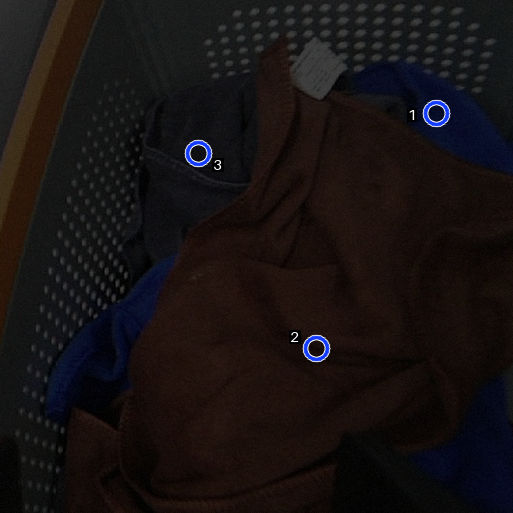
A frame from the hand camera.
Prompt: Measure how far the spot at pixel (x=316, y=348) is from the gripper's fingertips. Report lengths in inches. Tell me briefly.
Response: Approximately 9.2 inches.

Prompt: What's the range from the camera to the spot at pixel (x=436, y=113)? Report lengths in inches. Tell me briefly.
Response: The spot at pixel (x=436, y=113) sits about 16.3 inches away.

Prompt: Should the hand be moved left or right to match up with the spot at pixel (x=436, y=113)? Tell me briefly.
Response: Looks like right.

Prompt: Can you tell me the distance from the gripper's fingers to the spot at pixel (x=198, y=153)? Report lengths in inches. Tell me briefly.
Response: I estimate 12.2 inches.

